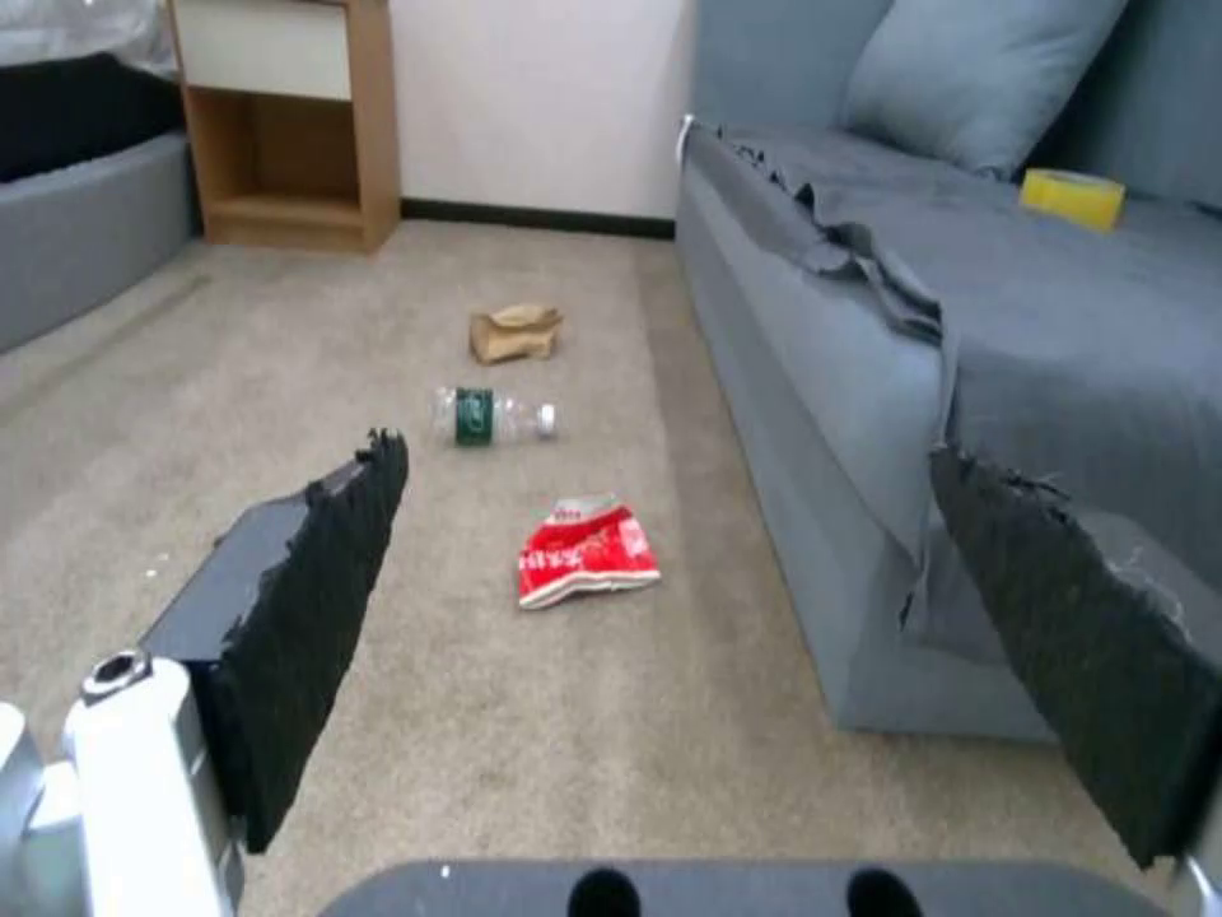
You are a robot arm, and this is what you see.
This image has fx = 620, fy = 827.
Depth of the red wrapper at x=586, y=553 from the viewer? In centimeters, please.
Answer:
72.9 centimeters or so.
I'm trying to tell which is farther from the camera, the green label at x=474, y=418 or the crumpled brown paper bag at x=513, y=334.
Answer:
The crumpled brown paper bag is further away.
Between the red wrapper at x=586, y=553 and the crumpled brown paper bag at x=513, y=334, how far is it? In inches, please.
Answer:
About 21.1 inches, straight-line.
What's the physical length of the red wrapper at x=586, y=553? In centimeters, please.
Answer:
I'd say 15.7 centimeters.
